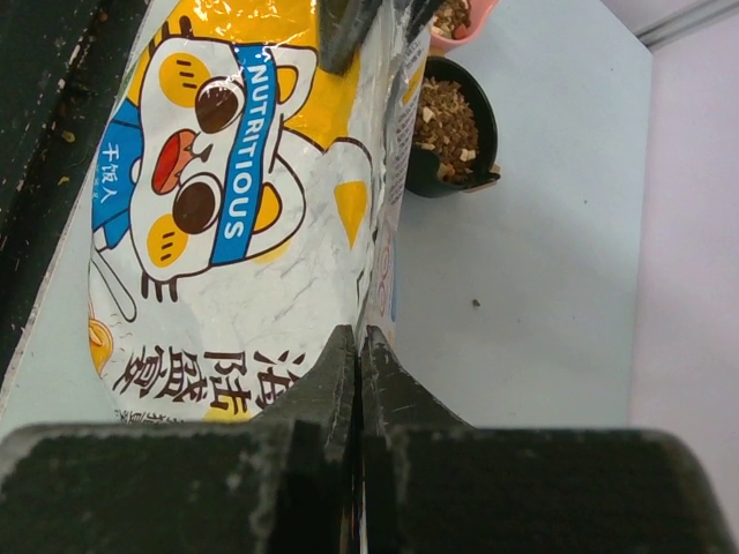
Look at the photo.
What is the depth separation between the point at (336, 136) and the point at (682, 24), the farther of the two?
A. 611mm
B. 1320mm
Answer: A
What distance separates the point at (237, 316) from the camera?
A. 185mm
B. 86mm
Answer: A
Along the viewing direction, how far away is the point at (219, 133)?
A. 208mm
B. 1295mm
C. 704mm
D. 382mm
Answer: A
Am I right that the point at (487, 159) is closer to the camera than the point at (53, 173), or not?
A. Yes
B. No
Answer: B
